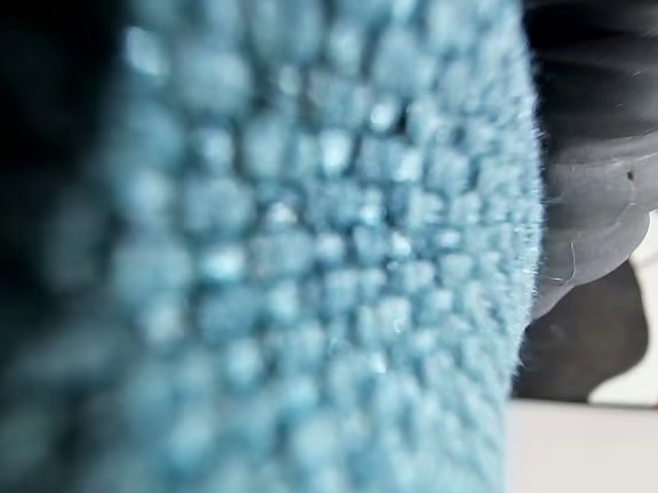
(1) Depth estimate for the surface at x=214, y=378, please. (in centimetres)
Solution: Estimated at 4.7 cm.
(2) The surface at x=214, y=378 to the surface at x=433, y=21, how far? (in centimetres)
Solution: Just about 6.7 cm.
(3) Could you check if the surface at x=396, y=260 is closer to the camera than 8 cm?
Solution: yep
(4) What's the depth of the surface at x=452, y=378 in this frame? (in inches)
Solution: The surface at x=452, y=378 sits about 2.8 in away.
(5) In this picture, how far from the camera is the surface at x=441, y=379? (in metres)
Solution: About 0.069 m.
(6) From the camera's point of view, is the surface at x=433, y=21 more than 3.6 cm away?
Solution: yep
